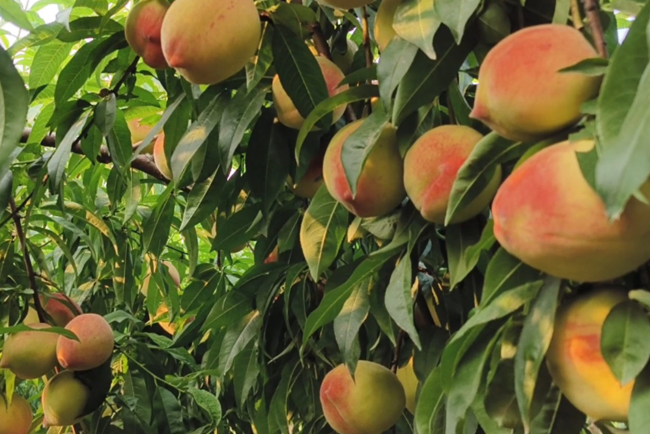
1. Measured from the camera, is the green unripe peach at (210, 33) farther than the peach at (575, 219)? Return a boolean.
True
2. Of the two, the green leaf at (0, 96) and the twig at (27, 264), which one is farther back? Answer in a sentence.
Of the green leaf at (0, 96) and the twig at (27, 264), the more distant from the viewpoint is the twig.
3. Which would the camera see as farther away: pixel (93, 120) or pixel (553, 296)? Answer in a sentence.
Checking pixel (93, 120) against pixel (553, 296), the farther from the camera turns out to be pixel (93, 120).
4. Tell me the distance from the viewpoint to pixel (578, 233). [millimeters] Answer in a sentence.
Looking through the camera, pixel (578, 233) is about 633 millimeters away.
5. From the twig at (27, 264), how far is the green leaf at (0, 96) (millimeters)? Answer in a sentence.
The vector from the twig at (27, 264) to the green leaf at (0, 96) has a length of 393 millimeters.
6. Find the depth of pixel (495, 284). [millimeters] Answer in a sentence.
Seen from the camera, pixel (495, 284) lies at a depth of 707 millimeters.
